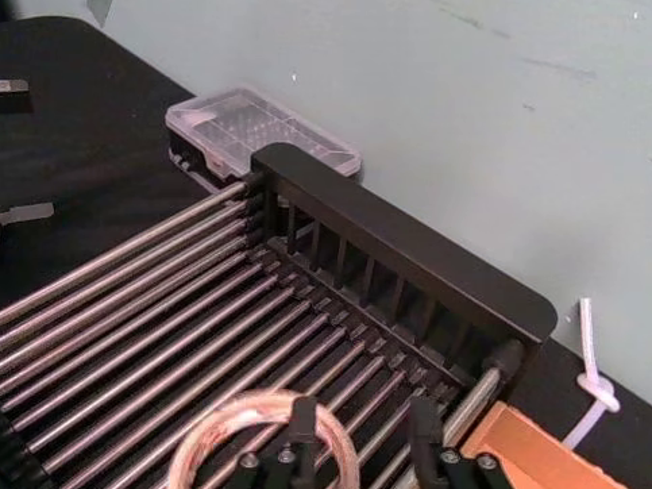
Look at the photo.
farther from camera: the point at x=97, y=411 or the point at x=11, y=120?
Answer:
The point at x=11, y=120
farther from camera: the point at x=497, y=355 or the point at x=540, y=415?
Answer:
The point at x=540, y=415
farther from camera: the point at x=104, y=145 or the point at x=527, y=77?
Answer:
The point at x=104, y=145
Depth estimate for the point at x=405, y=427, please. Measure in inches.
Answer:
12.1 in
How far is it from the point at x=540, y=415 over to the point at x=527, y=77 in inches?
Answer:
8.1 in
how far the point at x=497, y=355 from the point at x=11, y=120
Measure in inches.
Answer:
19.7 in
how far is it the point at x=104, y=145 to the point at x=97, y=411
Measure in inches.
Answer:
11.4 in
